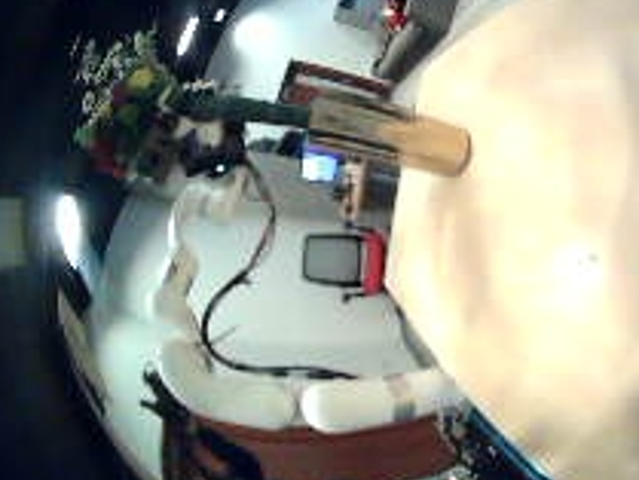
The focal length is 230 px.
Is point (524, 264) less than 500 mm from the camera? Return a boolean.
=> True
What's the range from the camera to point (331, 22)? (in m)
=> 3.376 m.
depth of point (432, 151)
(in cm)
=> 33.1 cm.
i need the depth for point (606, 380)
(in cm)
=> 8.0 cm.
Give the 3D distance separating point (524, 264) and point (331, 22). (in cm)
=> 503.7 cm.
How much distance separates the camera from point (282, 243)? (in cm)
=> 269.3 cm.
